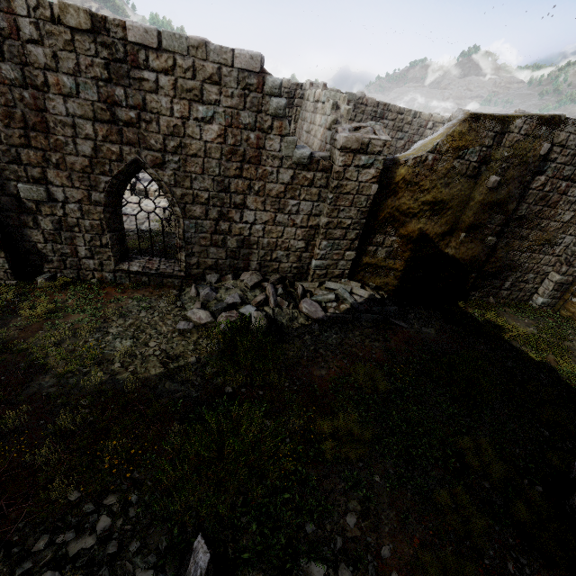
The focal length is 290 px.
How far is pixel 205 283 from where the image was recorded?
9.45 m

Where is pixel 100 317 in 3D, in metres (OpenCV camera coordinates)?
(-4.94, 0.77, 7.59)

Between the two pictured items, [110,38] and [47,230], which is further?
[47,230]

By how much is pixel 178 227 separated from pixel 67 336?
3.91 metres

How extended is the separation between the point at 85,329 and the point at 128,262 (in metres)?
2.69

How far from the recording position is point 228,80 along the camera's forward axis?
22.0 feet

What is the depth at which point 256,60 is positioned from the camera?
21.4 feet

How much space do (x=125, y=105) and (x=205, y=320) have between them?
547 centimetres

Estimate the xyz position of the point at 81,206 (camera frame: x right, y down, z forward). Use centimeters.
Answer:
(-558, -220, 778)

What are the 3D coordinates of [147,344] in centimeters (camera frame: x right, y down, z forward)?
(-340, 136, 695)

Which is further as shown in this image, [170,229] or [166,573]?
[170,229]

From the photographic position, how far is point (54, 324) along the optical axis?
7113 mm

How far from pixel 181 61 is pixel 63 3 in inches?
88.2

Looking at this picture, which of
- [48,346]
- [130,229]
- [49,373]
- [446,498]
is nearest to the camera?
[446,498]

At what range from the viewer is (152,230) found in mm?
13445

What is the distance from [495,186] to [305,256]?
6.01 meters

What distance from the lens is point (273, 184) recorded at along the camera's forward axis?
8.09 m

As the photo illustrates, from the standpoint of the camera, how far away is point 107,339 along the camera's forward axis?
6.91 meters

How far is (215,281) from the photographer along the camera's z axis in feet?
30.2

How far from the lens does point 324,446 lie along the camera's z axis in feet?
16.7

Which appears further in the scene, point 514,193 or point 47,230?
point 514,193

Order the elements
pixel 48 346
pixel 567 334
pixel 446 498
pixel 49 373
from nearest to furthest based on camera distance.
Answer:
pixel 446 498 → pixel 49 373 → pixel 48 346 → pixel 567 334

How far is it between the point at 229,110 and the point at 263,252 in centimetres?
392
